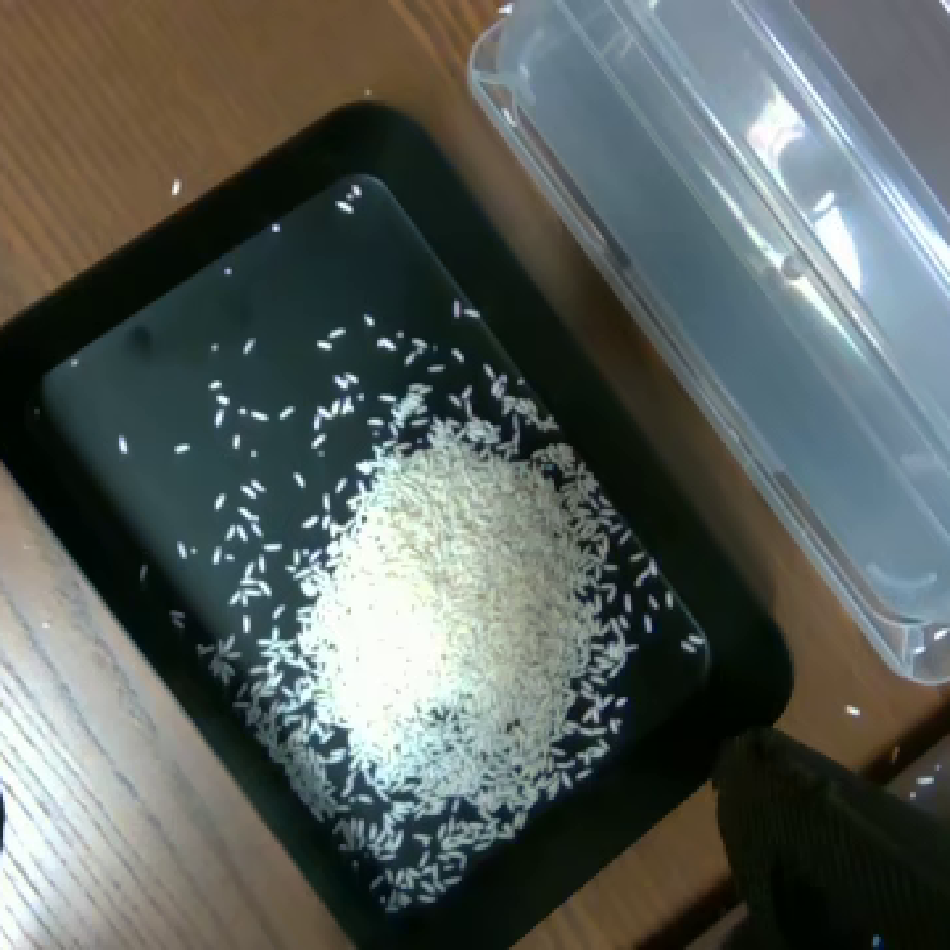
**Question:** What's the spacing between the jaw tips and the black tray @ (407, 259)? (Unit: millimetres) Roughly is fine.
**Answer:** about 272 millimetres

